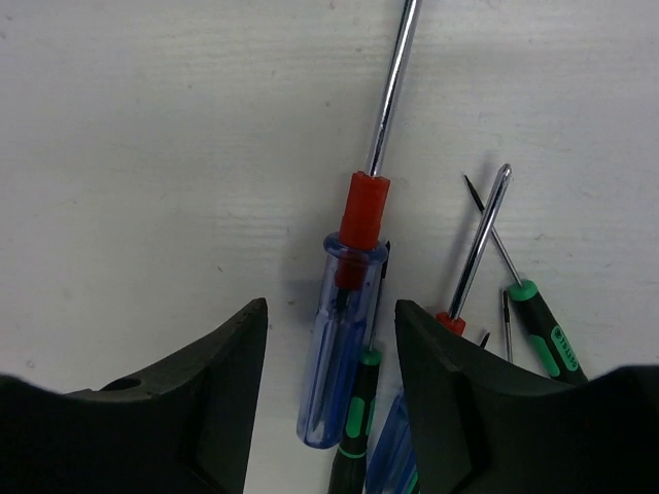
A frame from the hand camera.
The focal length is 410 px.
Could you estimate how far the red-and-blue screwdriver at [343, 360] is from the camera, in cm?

About 15.9 cm from the camera.

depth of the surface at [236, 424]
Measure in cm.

About 10.6 cm.

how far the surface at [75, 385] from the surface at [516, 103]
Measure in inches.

approx 8.8 in

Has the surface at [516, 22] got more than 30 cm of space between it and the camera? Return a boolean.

false

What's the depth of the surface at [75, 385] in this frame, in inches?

Roughly 7.5 in.

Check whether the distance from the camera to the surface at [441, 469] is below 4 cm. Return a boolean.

false

